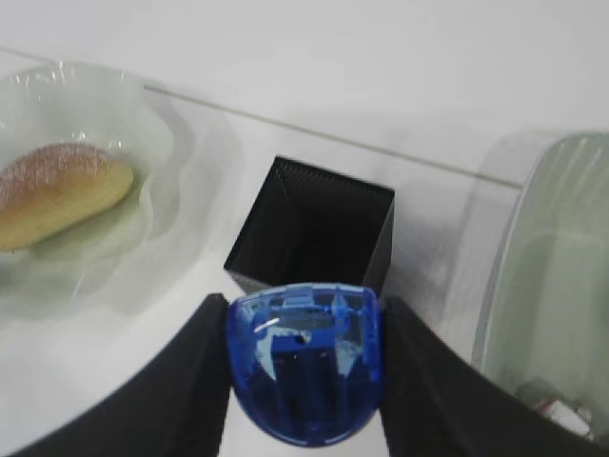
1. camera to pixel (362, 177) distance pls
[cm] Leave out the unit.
37.6
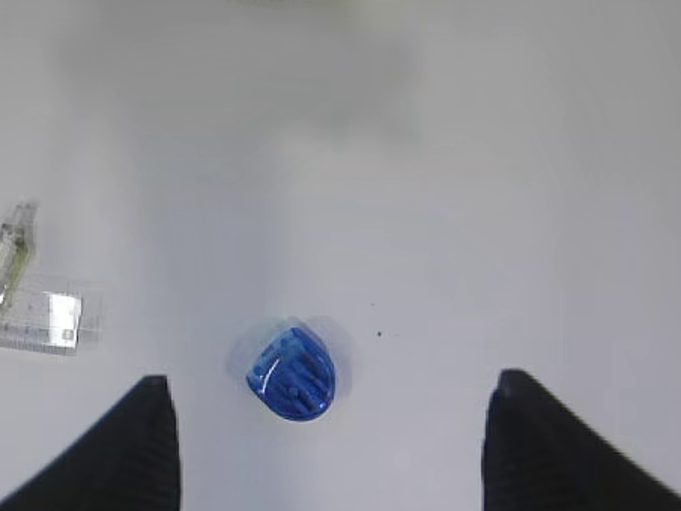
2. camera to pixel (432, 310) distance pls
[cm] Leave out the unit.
36.7
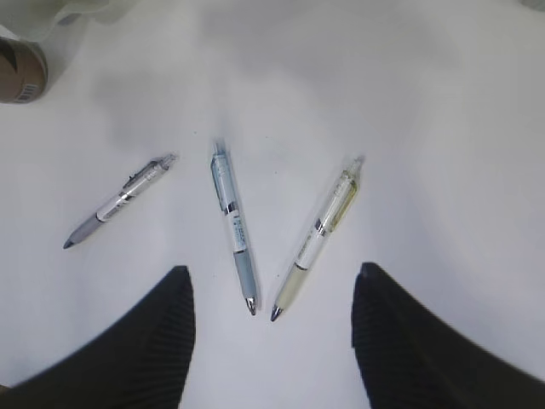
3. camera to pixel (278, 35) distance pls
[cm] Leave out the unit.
32.8
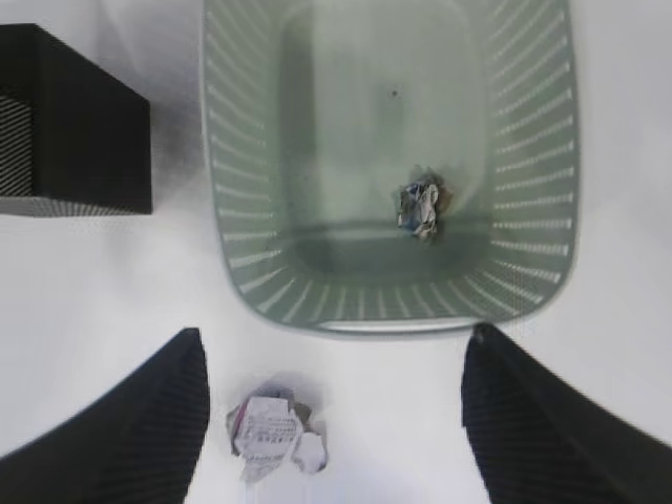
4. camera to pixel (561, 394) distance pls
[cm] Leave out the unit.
8.6
